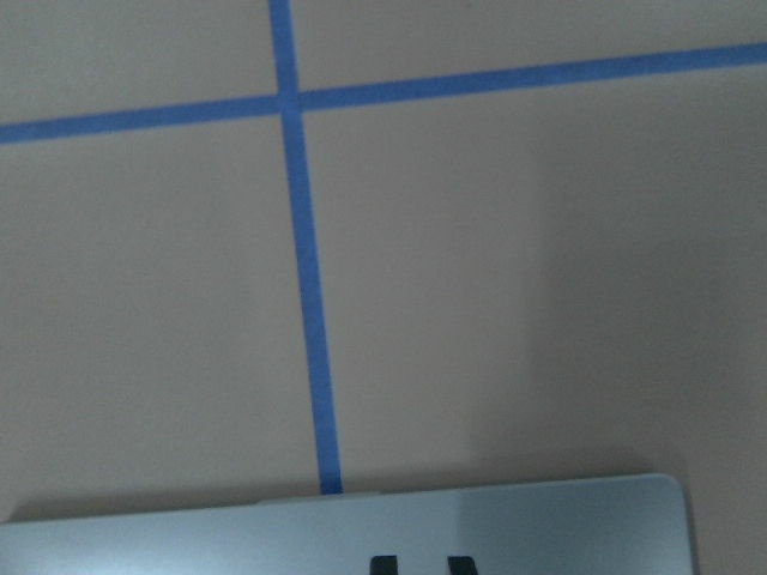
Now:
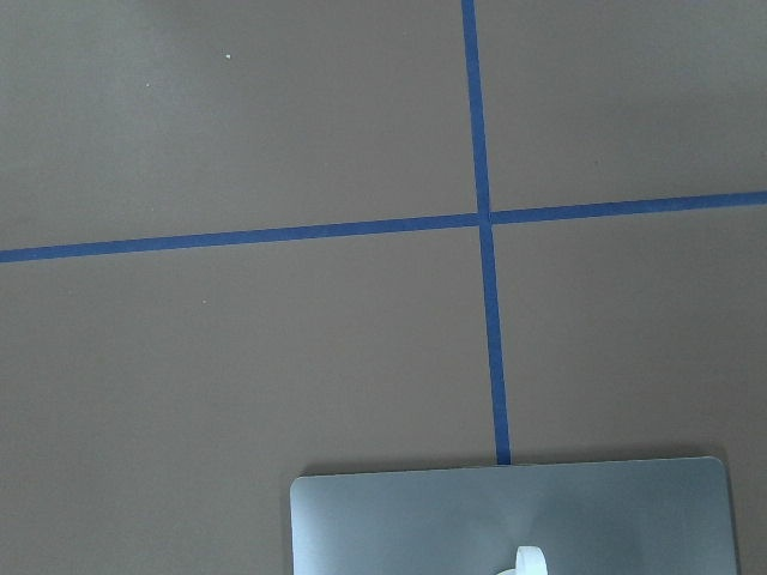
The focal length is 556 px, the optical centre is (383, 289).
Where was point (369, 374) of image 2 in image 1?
[120, 360]
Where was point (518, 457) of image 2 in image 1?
[352, 480]
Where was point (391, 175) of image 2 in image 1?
[144, 39]
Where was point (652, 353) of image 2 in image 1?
[563, 307]
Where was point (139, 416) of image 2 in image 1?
out of view
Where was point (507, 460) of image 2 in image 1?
[336, 486]
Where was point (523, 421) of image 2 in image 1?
[359, 424]
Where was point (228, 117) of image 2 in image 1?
out of view
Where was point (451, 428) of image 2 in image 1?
[247, 440]
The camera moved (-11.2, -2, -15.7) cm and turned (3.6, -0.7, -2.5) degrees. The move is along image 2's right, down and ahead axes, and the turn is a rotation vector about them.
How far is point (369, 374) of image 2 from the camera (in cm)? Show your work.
Match in image 1: (120, 360)
Lens distortion: small
With the camera's turn undone = (120, 360) rotated by (-3.6, 0.7, 2.5) degrees = (122, 384)
Shift in x = 122 - 369 = -247 px
Pixels from centre = 122 - 383 = -261 px
Depth = (focal length * move right - pixels from centre * move ahead) / shift = (556 * (-11.2) - (-261) * (-15.7)) / (-247) = (-6227.2 - 4097.7) / (-247) = -10324.9 / (-247) = 41.8 cm
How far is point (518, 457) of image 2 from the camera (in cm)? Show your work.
Match in image 1: (352, 480)
Lens distortion: small
With the camera's turn undone = (352, 480) rotated by (-3.6, 0.7, 2.5) degrees = (349, 518)
Shift in x = 349 - 518 = -169 px
Pixels from centre = 349 - 383 = -34 px
Depth = (focal length * move right - pixels from centre * move ahead) / shift = (556 * (-11.2) - (-34) * (-15.7)) / (-169) = (-6227.2 - 533.8) / (-169) = -6761 / (-169) = 40.0 cm
